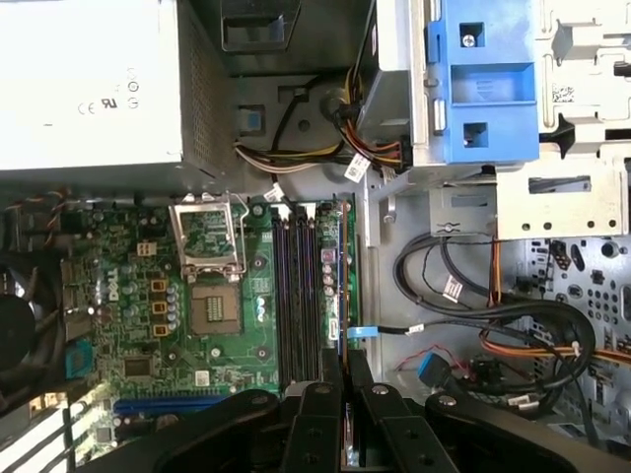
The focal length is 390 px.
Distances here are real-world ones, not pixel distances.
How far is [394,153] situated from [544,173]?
0.135 m

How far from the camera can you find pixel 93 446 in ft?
1.061

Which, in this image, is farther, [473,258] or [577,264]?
[473,258]

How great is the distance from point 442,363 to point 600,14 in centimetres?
22.8

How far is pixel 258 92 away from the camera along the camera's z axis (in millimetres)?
328

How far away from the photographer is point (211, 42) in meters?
0.240

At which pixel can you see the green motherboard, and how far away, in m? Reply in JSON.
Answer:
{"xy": [149, 326], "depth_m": 0.321}

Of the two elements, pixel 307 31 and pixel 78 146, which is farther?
pixel 307 31

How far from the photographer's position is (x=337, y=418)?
95 mm

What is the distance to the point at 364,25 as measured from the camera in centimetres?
24.3

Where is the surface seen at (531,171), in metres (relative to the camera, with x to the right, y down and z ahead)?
(0.098, -0.032, 0.176)

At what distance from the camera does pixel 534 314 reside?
1.012ft

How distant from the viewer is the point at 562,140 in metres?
0.176

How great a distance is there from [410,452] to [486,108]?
0.469 ft

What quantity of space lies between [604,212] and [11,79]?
0.279 metres

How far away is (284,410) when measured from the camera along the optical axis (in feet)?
0.362

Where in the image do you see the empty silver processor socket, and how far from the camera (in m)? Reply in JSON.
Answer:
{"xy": [212, 310], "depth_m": 0.320}

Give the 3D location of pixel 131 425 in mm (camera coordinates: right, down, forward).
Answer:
(-152, 151, 317)

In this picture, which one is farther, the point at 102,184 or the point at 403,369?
the point at 403,369
